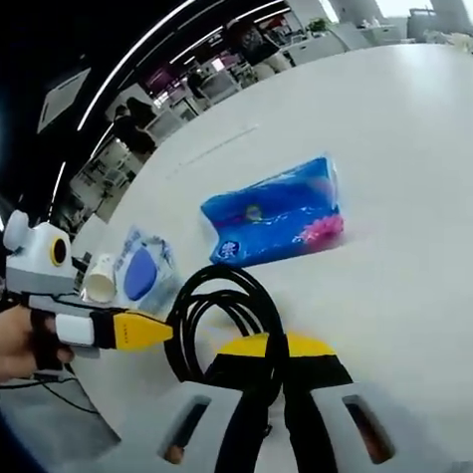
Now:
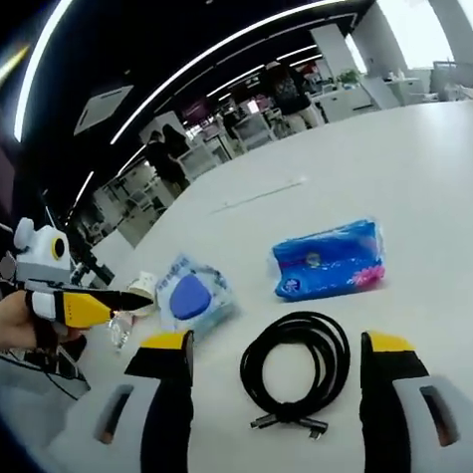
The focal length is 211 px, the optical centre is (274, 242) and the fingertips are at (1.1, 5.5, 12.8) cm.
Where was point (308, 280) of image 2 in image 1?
[247, 241]
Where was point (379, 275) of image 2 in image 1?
[337, 228]
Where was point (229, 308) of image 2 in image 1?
[169, 282]
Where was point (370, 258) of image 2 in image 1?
[326, 205]
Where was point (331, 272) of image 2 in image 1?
[275, 228]
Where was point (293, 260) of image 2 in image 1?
[228, 217]
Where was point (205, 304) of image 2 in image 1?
[152, 280]
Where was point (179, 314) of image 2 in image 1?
[131, 295]
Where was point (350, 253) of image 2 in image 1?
[299, 201]
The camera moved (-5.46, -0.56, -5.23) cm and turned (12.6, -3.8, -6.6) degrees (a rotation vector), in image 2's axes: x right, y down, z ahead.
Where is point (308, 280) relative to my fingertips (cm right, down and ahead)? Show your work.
In image 1: (247, 241)
Lens distortion: small
Corrected for the turn = (247, 241) rotated by (-12.6, 3.8, 6.6) degrees = (258, 286)
Disparity in x = 258 - 308 = -50 px
Pixels from centre = 258 - 274 = -16 px
Depth = (focal length * move right - pixels from centre * move ahead) / disparity = (211 * (-5.46) - (-16) * (-5.23)) / (-50) = (-1152.06 - 83.68) / (-50) = -1235.74 / (-50) = 24.7 cm
Right of the camera: about 4.0 cm
Down from the camera: about 4.6 cm
Offset = (right, down, depth) - fingertips = (4.0, 4.6, 24.7) - (1.1, 5.5, 12.8) = (2.9, -0.9, 11.9) cm
Would the fingertips close on that exact spot? no
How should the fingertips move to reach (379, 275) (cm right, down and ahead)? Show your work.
In image 1: (337, 228)
Lens distortion: too large to triangulate
Depth by eye: about 20.0 cm
Right of the camera: about 11.1 cm
Down from the camera: about 3.5 cm
Offset = (right, down, depth) - fingertips = (11.1, 3.5, 20.0) - (1.1, 5.5, 12.8) = (10.0, -2.0, 7.2) cm
Would the fingertips close on that exact spot? no
